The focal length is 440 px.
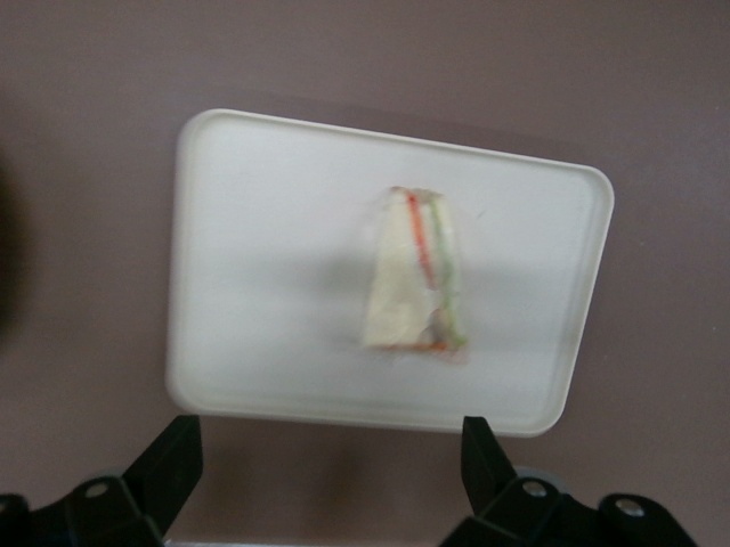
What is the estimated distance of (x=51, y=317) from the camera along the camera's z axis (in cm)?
38.2

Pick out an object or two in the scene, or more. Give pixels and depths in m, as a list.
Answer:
- tray (262, 228): 0.381 m

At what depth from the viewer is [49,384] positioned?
1.295 feet

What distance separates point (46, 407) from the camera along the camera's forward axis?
1.309 feet

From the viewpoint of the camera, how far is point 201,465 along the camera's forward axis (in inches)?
6.31

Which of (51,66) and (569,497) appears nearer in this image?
(569,497)

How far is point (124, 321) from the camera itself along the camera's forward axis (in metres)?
0.39

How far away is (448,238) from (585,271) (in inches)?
5.42

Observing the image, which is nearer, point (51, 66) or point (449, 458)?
point (51, 66)

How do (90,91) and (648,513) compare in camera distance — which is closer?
(648,513)

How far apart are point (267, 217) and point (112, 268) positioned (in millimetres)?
141

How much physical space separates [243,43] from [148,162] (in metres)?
0.12

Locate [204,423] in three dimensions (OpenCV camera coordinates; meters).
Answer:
(-0.155, 0.136, 0.417)

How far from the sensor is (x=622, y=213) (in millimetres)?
408

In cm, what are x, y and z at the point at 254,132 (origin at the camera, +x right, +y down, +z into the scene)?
(-9.3, -12.1, 36.3)

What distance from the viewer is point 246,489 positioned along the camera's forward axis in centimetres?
43.6

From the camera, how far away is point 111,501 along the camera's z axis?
3.93 inches

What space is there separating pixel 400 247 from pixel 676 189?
0.26m
